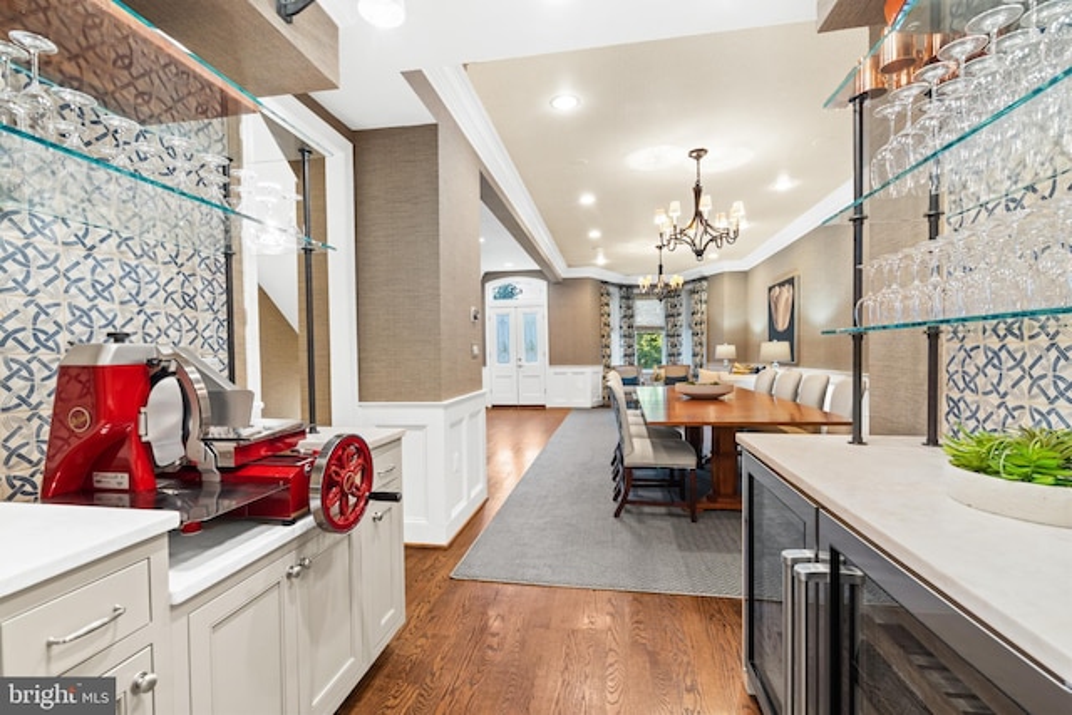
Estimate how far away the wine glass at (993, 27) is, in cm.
101.0
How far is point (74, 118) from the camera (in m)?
1.093
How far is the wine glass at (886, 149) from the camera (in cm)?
137.3
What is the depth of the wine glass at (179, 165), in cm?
132.9
